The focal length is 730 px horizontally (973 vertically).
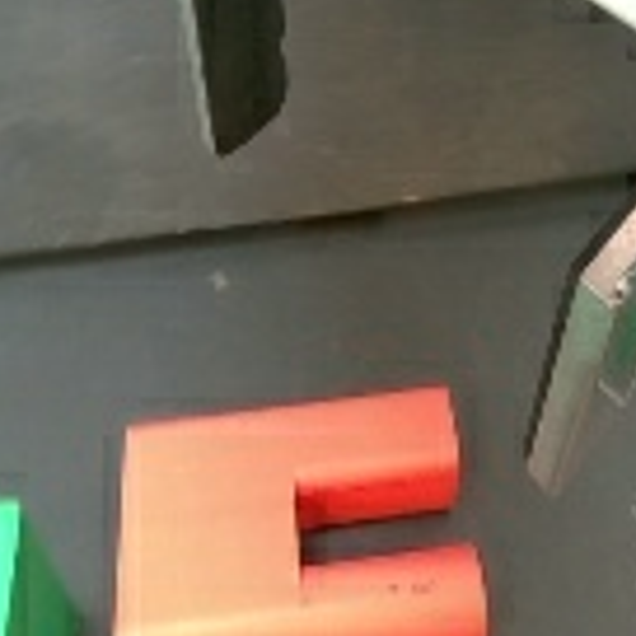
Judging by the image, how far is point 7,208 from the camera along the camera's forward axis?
0.285 m

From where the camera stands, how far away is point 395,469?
0.706ft

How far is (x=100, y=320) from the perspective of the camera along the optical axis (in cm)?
27.9

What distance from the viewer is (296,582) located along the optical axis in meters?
0.196

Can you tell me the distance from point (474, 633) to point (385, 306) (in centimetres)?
10.9

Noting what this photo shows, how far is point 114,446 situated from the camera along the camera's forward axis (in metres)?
0.250

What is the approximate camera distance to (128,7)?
0.279m

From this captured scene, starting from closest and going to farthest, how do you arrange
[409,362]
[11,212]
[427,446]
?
[427,446] → [409,362] → [11,212]

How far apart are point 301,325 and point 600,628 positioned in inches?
5.12

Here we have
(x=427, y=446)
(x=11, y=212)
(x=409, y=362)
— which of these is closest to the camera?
(x=427, y=446)

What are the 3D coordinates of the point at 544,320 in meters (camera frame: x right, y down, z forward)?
(0.085, 0.001, 0.270)

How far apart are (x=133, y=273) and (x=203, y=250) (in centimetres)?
2.8

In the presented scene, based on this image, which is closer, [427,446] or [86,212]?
[427,446]

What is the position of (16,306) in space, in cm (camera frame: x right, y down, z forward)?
(-11.5, -0.3, 28.4)

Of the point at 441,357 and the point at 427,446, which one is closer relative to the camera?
the point at 427,446

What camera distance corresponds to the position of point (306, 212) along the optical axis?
0.952ft

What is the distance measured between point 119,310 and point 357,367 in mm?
93

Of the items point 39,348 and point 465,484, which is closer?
point 465,484

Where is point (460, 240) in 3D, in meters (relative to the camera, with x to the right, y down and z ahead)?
(0.057, -0.023, 0.292)

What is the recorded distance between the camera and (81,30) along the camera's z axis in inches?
10.99

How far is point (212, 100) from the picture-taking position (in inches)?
6.12
